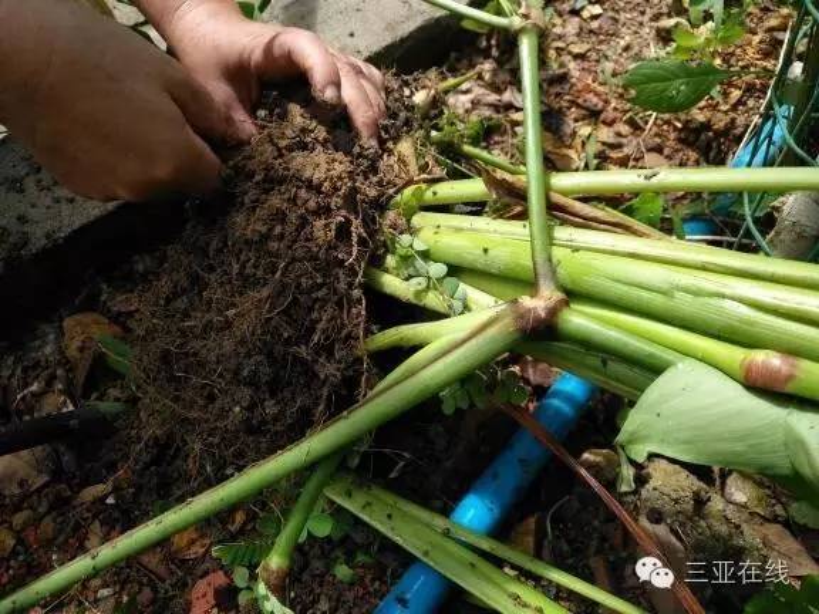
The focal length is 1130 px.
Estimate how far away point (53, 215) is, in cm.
67.8
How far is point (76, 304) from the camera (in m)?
0.696
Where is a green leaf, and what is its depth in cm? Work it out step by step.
Position in the image: (671, 84)
Edges: (623, 84), (732, 74)
Apparent size = √((732 - 623)² + (84 - 74)²) = 109 px
Real size ≈ 6.1 cm
Depth = focal length · real size / apparent size = 1130 · 6.1 / 109 = 63.2 cm
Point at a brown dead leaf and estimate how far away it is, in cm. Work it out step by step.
Position in the image: (84, 341)
Edges: (74, 385), (94, 313)
Apparent size = √((94 - 74)² + (385 - 313)²) = 75 px
Real size ≈ 4.5 cm
Depth = focal length · real size / apparent size = 1130 · 4.5 / 75 = 67.8 cm
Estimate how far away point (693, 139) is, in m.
0.732
